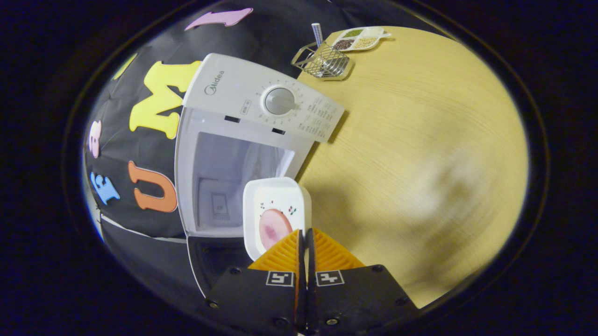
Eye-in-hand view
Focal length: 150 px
point (359,72) depth value = 22.6 centimeters
point (237,269) z-depth = 6.3 centimeters
the white square dish at pixel (275,196) camera depth = 20.1 centimeters
the wooden table at pixel (420,140) observed depth = 13.7 centimeters
